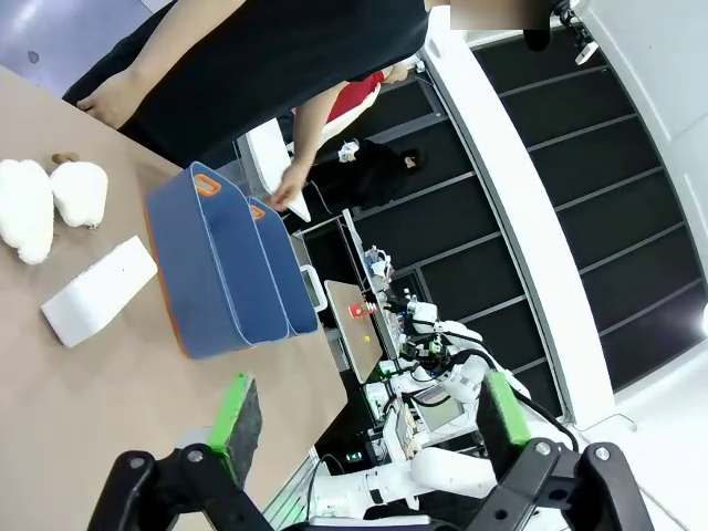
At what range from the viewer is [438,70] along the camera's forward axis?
14.600ft

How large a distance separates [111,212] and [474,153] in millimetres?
4441

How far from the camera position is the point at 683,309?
3691mm

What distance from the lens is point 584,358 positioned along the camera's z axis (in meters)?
3.803

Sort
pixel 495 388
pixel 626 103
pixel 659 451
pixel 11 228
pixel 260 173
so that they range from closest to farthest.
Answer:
pixel 495 388
pixel 11 228
pixel 260 173
pixel 659 451
pixel 626 103

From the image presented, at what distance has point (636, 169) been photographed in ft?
12.957

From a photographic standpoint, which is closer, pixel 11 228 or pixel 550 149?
pixel 11 228

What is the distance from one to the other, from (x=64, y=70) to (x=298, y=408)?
6.358ft

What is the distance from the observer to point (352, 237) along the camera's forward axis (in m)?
4.272

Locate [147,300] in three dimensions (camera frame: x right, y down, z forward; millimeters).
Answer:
(-263, 37, 466)

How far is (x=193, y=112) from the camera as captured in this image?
692 mm

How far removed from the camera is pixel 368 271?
405.7cm

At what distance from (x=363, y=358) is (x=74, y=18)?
2.628 metres

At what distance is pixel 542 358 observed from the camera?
4069mm

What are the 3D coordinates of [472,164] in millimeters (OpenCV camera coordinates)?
(1382, -1238, 4383)

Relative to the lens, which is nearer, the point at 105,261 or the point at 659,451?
the point at 105,261

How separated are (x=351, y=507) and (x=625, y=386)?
167.17 inches

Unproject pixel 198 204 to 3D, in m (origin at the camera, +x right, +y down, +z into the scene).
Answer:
(-0.205, -0.089, 0.501)

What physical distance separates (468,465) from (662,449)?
2.983m

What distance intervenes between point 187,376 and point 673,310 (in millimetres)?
5209

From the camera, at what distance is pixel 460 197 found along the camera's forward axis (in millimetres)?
4381

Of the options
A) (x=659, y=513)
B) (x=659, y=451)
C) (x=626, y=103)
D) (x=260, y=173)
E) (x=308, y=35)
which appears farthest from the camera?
(x=626, y=103)

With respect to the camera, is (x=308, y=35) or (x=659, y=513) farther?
(x=659, y=513)
